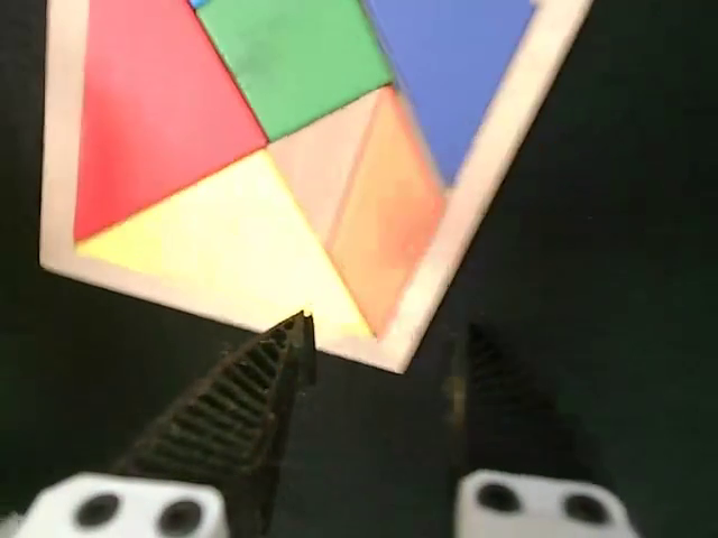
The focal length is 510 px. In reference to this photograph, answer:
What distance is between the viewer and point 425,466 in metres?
0.204

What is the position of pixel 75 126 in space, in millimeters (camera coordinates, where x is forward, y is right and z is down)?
(146, -79, -39)

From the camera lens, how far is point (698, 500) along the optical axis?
20.9 centimetres

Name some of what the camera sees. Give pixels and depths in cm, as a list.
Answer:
- tray (506, 136): 14.3 cm
- pale tan triangle (320, 175): 15.0 cm

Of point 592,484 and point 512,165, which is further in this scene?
point 512,165

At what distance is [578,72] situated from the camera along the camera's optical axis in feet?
0.451

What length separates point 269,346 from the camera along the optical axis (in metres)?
0.120

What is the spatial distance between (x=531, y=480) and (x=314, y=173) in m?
0.101

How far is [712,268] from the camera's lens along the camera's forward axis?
0.163 metres

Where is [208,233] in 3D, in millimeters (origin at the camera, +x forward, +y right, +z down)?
(159, -45, -9)

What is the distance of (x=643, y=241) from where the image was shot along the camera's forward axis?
0.159 m

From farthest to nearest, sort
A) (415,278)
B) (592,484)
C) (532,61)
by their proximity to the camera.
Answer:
(415,278) > (532,61) > (592,484)

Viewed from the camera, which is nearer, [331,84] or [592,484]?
[592,484]

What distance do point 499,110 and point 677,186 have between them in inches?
2.34

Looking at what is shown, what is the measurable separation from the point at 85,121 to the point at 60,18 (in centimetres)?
2.7

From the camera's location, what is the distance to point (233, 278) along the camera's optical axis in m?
0.165

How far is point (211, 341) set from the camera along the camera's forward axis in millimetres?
179

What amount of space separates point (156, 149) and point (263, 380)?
0.080 m
